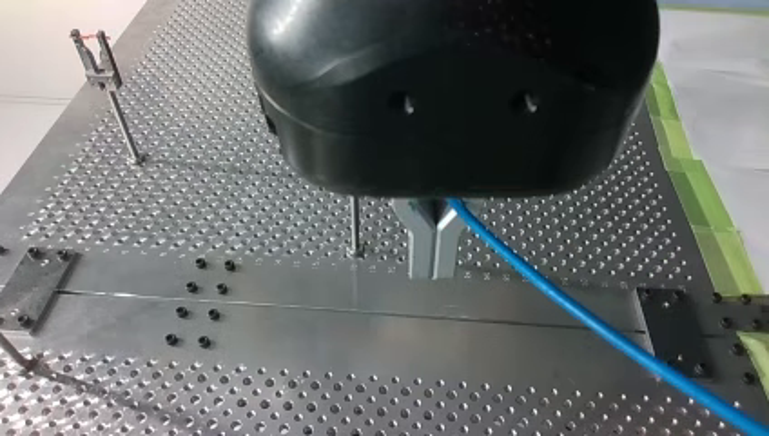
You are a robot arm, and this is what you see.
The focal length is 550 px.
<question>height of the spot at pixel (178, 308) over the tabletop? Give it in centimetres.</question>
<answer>About 0.0 cm.</answer>
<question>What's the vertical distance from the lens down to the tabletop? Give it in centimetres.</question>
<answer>About 45.6 cm.</answer>
